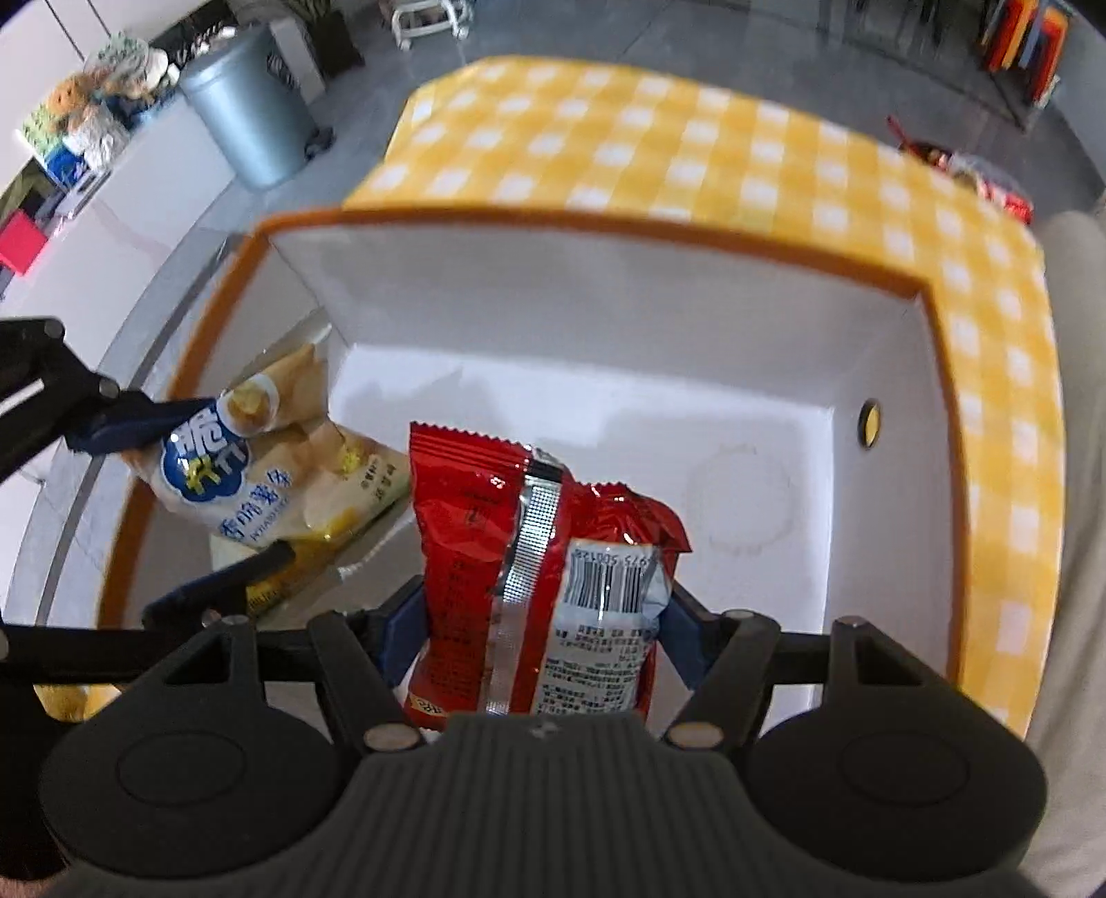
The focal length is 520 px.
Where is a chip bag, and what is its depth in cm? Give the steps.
Pixel: (551, 575)
Edge pixels: (424, 576), (672, 579)
Size in the image = sqrt((672 - 424)^2 + (579 - 576)^2) = 248 px
Actual size: about 6.1 cm
Depth = focal length * actual size / size in the image = 520 * 6.1 / 248 = 12.8 cm
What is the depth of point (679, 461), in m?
0.257
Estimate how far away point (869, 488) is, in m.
0.200
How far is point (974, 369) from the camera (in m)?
0.256
